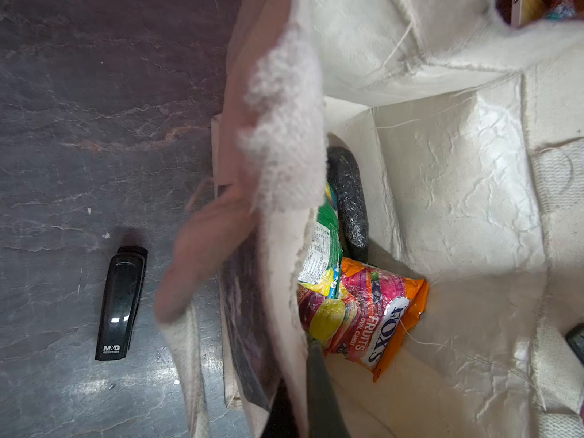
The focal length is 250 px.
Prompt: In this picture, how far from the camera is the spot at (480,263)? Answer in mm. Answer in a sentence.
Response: Seen from the camera, the spot at (480,263) lies at a depth of 207mm.

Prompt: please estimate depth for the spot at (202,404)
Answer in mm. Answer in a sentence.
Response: Seen from the camera, the spot at (202,404) lies at a depth of 101mm.

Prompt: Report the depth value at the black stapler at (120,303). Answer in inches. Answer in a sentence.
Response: The black stapler at (120,303) is at a depth of 10.0in.

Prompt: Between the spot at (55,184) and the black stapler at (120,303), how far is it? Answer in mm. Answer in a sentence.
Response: As the crow flies, the black stapler at (120,303) to the spot at (55,184) is 132mm.

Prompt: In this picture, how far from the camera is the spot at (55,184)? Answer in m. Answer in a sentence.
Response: The spot at (55,184) has a depth from the camera of 0.261m.

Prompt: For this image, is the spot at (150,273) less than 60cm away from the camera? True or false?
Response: true

